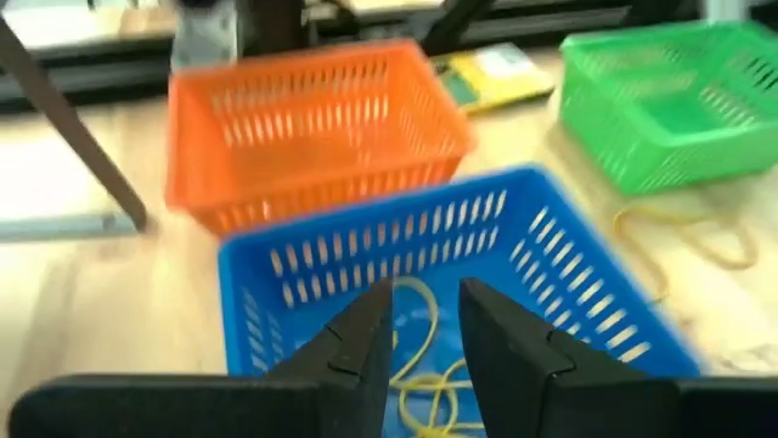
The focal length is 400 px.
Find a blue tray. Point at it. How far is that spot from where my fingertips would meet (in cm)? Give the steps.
Where the fingertips would meet: at (429, 291), depth ≈ 11.0 cm
Blue tray: at (492, 226), depth ≈ 20.9 cm
Forward = object depth - fingertip depth = 20.9 - 11.0 = 9.9 cm
Right of the fingertips ≈ 4.3 cm
Down from the fingertips ≈ -1.7 cm
Total distance = √(forward² + right² + down²) = √(9.9² + 4.3² + (-1.7)²) = 10.9 cm
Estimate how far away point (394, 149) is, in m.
0.278
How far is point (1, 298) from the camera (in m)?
0.204
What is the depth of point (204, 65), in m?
0.300
